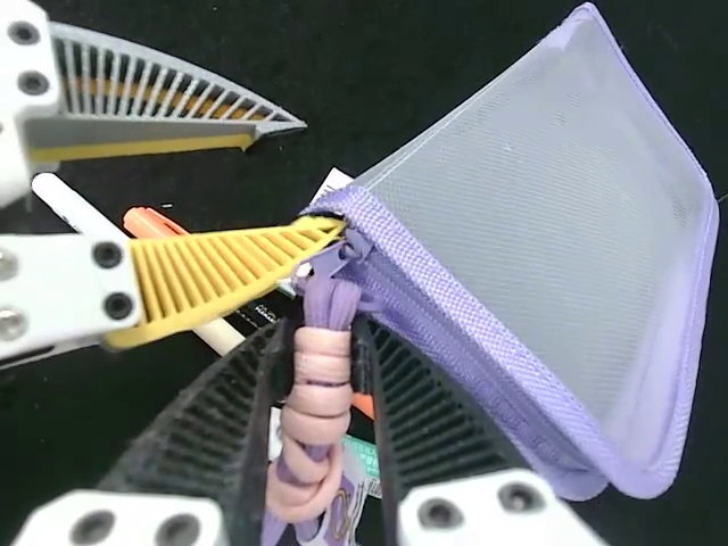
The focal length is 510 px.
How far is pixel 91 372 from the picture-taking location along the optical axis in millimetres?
222

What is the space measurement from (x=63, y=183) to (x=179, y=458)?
8.27 inches

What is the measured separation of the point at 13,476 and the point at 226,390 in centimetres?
17.7

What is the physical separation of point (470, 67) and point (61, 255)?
255 millimetres

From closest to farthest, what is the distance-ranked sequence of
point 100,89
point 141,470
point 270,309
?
point 141,470
point 100,89
point 270,309

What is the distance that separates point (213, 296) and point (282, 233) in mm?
28

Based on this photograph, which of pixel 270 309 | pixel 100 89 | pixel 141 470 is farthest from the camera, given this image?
pixel 270 309

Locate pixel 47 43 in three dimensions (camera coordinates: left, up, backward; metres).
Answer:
(0.066, 0.046, -0.103)

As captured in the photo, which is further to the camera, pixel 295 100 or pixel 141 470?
pixel 295 100

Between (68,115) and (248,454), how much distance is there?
0.285 feet

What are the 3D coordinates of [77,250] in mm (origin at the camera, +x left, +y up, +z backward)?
(55, 4, -95)

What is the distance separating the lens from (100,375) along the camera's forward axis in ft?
0.728

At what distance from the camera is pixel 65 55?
0.350 feet

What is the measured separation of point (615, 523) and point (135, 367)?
23.3cm

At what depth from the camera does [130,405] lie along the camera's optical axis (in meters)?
0.221

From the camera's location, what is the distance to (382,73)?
0.282m

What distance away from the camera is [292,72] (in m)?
0.278

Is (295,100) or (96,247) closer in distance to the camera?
(96,247)

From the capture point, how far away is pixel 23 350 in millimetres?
88

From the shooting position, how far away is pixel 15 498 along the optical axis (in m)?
0.208

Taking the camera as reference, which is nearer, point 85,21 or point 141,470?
point 141,470

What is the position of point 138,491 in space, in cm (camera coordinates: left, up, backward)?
(3.5, -3.3, -7.7)

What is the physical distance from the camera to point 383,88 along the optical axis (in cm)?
28.0
